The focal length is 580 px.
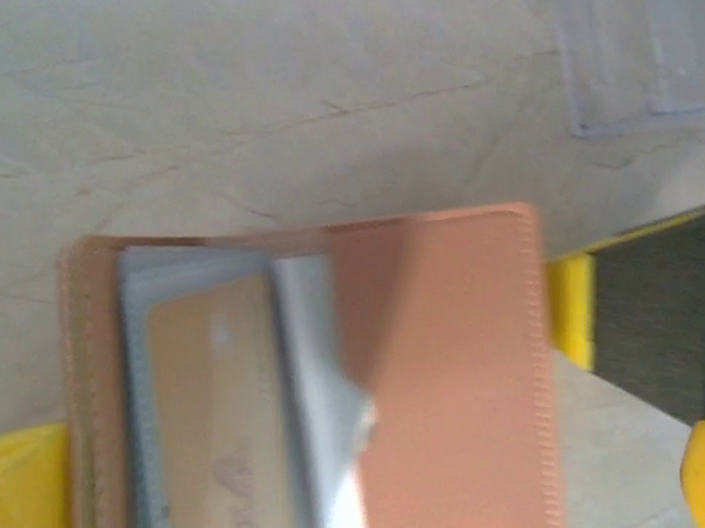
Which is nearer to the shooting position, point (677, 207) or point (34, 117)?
point (34, 117)

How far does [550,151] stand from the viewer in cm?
21.1

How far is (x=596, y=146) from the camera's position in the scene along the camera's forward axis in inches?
8.72

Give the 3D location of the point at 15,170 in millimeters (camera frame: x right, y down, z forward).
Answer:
(-80, -22, 141)

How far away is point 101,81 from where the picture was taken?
14.9 cm

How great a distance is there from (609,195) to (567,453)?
10.1 cm

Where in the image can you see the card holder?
[441, 379]

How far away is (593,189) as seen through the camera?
220 millimetres

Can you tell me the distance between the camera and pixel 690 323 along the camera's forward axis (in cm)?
14.4

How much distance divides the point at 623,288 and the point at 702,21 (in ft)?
0.587

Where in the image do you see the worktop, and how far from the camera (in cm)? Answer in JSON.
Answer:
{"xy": [219, 56], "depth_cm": 16.1}

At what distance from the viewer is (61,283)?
0.144 metres

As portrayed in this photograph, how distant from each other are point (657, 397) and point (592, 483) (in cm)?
7.7

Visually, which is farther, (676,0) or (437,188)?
(676,0)

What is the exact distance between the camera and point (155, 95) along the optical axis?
0.154 meters

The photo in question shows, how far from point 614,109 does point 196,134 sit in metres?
0.166

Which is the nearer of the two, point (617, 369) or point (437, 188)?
point (617, 369)

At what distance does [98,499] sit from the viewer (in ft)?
0.282

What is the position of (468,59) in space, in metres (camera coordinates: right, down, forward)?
(0.041, -0.071, 0.197)
